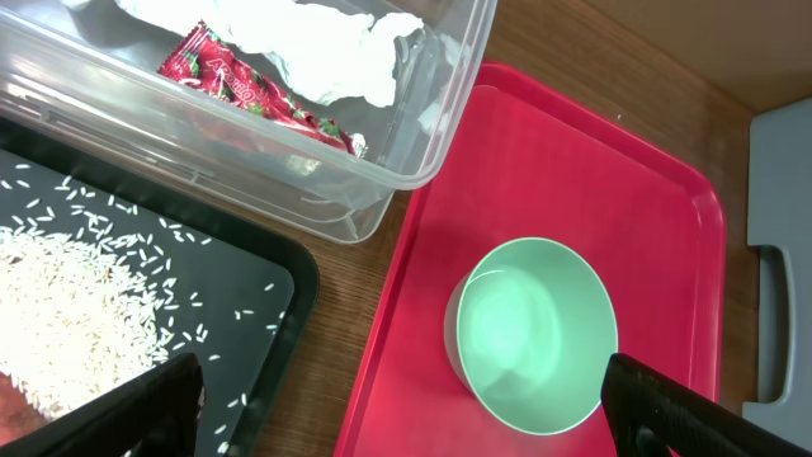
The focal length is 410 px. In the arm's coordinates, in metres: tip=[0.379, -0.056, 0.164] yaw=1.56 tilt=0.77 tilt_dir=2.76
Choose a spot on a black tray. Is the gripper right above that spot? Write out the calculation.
Black tray: pixel (249, 259)
Going straight down, the gripper lands at: (311, 348)
Offset right in the picture ~ -0.042 m
Offset up in the picture ~ 0.054 m
Picture right, in the arm's axes = (cos(yaw), sin(yaw)) = (cos(1.56), sin(1.56)) = (0.011, 1.000)
Picture up, in the arm's axes = (-sin(yaw), cos(yaw)) = (-1.000, 0.011)
Move = offset right * picture right + offset up * picture up = -0.042 * (0.011, 1.000) + 0.054 * (-1.000, 0.011) = (-0.054, -0.041) m
Goal = tip + move = (0.379, -0.056) + (-0.054, -0.041) = (0.325, -0.097) m
Distance to move = sqrt((-0.054)**2 + (-0.041)**2) = 0.068 m
Lined up (within 0.02 m)? 0.068 >= 0.02, so no
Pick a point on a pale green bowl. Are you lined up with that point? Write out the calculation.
Pale green bowl: pixel (530, 325)
Going straight down, the gripper lands at: (311, 348)
Offset right in the picture ~ 0.158 m
Offset up in the picture ~ 0.016 m
Picture right, in the arm's axes = (cos(yaw), sin(yaw)) = (cos(1.56), sin(1.56)) = (0.011, 1.000)
Picture up, in the arm's axes = (-sin(yaw), cos(yaw)) = (-1.000, 0.011)
Move = offset right * picture right + offset up * picture up = 0.158 * (0.011, 1.000) + 0.016 * (-1.000, 0.011) = (-0.014, 0.158) m
Goal = tip + move = (0.379, -0.056) + (-0.014, 0.158) = (0.365, 0.102) m
Distance to move = sqrt((-0.014)**2 + 0.158**2) = 0.159 m
Lined up (within 0.02 m)? 0.159 >= 0.02, so no
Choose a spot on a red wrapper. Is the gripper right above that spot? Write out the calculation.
Red wrapper: pixel (201, 65)
Going straight down, the gripper lands at: (311, 348)
Offset right in the picture ~ -0.081 m
Offset up in the picture ~ 0.167 m
Picture right, in the arm's axes = (cos(yaw), sin(yaw)) = (cos(1.56), sin(1.56)) = (0.011, 1.000)
Picture up, in the arm's axes = (-sin(yaw), cos(yaw)) = (-1.000, 0.011)
Move = offset right * picture right + offset up * picture up = -0.081 * (0.011, 1.000) + 0.167 * (-1.000, 0.011) = (-0.168, -0.079) m
Goal = tip + move = (0.379, -0.056) + (-0.168, -0.079) = (0.211, -0.135) m
Distance to move = sqrt((-0.168)**2 + (-0.079)**2) = 0.186 m
Lined up (within 0.02 m)? 0.186 >= 0.02, so no
